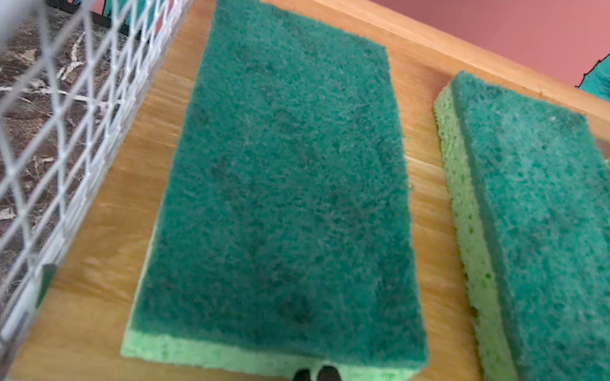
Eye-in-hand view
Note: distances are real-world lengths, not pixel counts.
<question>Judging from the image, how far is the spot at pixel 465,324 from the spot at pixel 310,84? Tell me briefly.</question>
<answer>Around 87 mm, point to point.</answer>
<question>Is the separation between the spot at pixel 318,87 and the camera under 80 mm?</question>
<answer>nope</answer>
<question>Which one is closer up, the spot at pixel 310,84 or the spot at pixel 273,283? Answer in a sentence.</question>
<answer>The spot at pixel 273,283 is nearer the lens.</answer>
